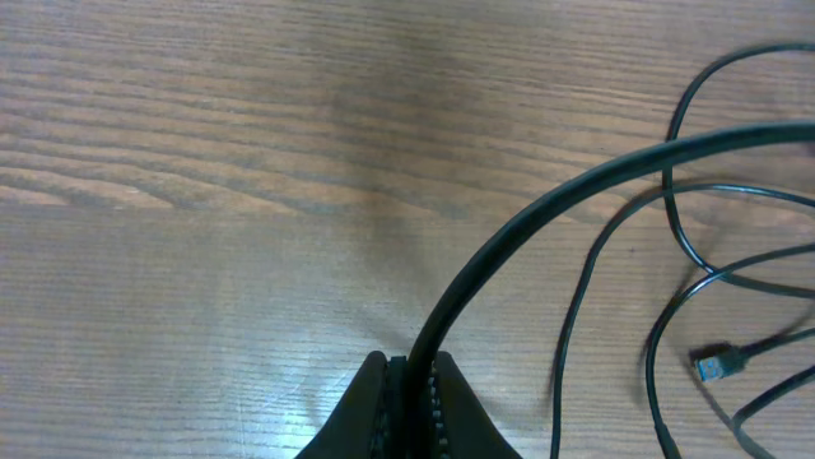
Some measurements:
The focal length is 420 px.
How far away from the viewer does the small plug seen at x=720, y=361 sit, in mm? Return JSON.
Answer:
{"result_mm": 262}
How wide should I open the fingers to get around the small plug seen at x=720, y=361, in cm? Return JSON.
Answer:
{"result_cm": 2.0}
